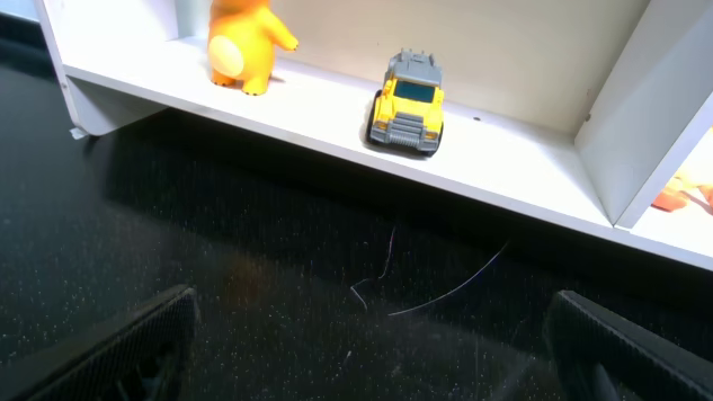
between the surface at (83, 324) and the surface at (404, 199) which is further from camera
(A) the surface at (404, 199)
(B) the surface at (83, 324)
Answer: A
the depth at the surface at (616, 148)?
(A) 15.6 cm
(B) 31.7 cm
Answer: B
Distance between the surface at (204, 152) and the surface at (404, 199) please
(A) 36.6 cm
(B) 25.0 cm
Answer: B
